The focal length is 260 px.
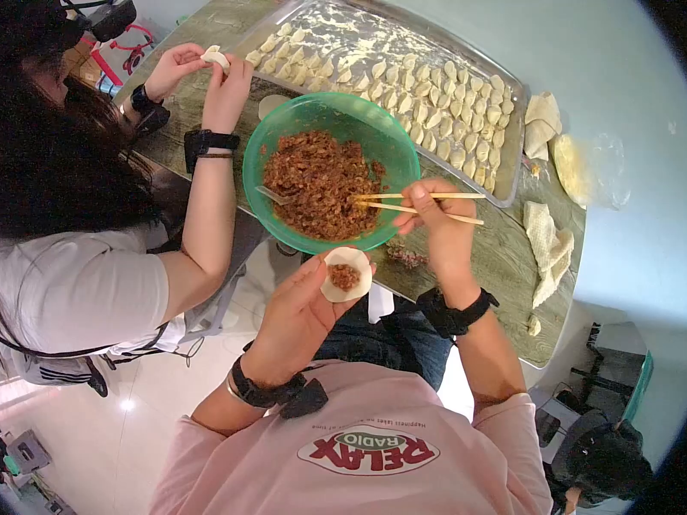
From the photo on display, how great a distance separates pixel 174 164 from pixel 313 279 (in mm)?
344

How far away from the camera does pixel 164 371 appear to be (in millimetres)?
960

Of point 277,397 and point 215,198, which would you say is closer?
point 277,397

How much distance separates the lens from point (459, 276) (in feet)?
0.858

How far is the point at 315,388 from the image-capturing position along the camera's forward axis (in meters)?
0.263

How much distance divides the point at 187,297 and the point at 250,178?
179 mm

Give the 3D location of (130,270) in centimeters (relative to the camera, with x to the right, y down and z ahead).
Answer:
(-23.6, 1.7, 22.3)

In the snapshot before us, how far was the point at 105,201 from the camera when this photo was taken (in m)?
0.378

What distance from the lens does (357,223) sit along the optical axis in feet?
1.211

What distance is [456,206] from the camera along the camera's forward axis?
25.2 centimetres

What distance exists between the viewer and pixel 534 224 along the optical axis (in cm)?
42.6

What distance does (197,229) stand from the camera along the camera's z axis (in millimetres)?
332

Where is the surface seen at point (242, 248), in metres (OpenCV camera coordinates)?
(-0.225, -0.020, 0.562)

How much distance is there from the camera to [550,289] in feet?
1.491

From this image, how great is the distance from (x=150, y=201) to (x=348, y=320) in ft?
1.618

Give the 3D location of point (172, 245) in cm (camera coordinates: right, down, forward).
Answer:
(-35.9, -2.3, 47.2)

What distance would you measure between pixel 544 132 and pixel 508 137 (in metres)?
0.092

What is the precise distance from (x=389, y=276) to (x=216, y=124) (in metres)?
0.342

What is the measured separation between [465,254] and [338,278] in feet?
0.447
